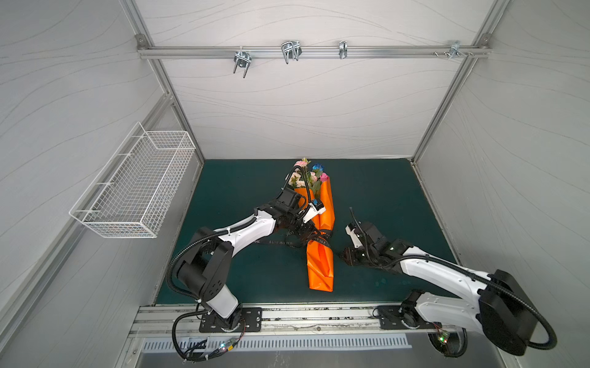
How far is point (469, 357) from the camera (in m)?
0.691
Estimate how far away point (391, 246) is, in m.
0.636
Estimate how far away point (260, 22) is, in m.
0.774
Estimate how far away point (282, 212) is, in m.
0.676
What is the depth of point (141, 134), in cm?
76.2
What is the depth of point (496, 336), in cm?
44.2
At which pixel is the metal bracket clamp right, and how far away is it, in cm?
(455, 49), 78.2 cm
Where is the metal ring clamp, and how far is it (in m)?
(343, 51), 0.800 m
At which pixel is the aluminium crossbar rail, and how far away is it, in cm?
(142, 52), 78.7 cm
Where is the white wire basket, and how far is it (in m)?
(132, 195), 0.696 m
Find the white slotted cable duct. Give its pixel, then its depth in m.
(388, 340), 0.723 m
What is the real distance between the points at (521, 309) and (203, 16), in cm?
116.3
